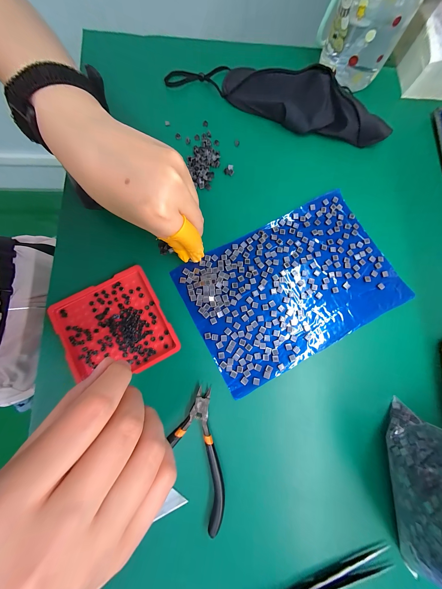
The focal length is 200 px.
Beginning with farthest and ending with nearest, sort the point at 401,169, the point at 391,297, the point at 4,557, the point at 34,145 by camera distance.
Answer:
the point at 34,145 > the point at 401,169 > the point at 391,297 > the point at 4,557

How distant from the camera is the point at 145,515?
9.7 centimetres

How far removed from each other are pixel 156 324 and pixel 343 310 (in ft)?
0.662

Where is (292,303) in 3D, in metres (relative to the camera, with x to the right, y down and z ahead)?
(0.078, 0.010, 0.221)

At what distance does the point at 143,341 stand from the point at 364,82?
17.55 inches

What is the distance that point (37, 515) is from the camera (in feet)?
0.238

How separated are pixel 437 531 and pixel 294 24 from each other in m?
0.591

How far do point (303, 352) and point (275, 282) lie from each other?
79mm

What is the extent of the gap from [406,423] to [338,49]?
0.424 meters

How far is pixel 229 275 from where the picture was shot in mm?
223

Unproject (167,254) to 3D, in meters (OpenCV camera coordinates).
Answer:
(-0.060, -0.046, 0.229)

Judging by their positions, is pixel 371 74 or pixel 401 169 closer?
pixel 371 74

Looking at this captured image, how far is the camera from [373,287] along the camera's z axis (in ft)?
0.750

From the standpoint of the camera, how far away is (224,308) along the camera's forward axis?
0.708 ft

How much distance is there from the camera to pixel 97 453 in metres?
0.088

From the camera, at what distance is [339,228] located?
24.0 cm

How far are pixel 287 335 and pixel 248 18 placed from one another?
1.434ft

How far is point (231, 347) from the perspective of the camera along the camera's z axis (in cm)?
20.9

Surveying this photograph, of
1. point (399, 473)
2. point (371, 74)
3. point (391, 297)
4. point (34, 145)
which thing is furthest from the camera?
point (34, 145)

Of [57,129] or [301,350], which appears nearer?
[57,129]

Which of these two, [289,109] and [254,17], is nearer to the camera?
[289,109]

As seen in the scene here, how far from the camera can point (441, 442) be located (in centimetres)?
16.2

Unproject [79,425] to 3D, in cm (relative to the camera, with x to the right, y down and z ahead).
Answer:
(-6.0, 5.5, 8.5)
